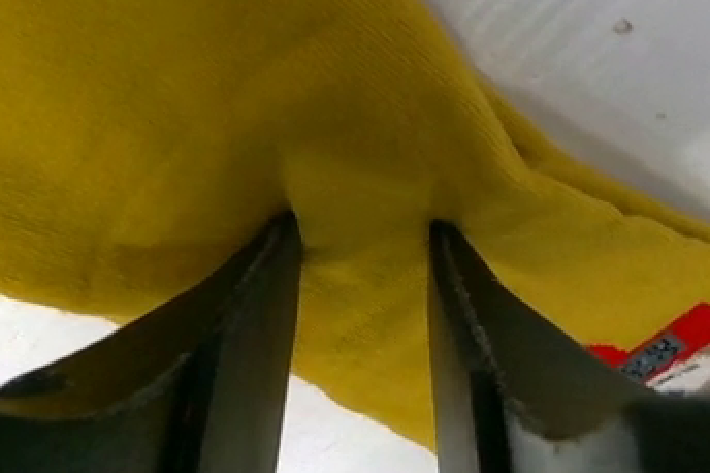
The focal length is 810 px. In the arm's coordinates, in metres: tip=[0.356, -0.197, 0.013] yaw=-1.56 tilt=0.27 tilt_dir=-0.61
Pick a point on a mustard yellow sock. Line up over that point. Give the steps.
Mustard yellow sock: pixel (58, 38)
Where the gripper would land: (361, 237)
Error right in the image ≈ -0.044 m
Error up in the image ≈ 0.045 m
Image right, in the arm's axes = (cos(yaw), sin(yaw)) = (cos(-1.56), sin(-1.56)) = (0.011, -1.000)
Image up, in the arm's axes = (-sin(yaw), cos(yaw)) = (1.000, 0.011)
Move = error right * image right + error up * image up = -0.044 * (0.011, -1.000) + 0.045 * (1.000, 0.011) = (0.045, 0.044) m
Target = tip + move = (0.356, -0.197) + (0.045, 0.044) = (0.401, -0.153) m
Length of the move = sqrt(0.045^2 + 0.044^2) = 0.063 m
Already lined up (within 0.02 m)? 0.063 >= 0.02, so no
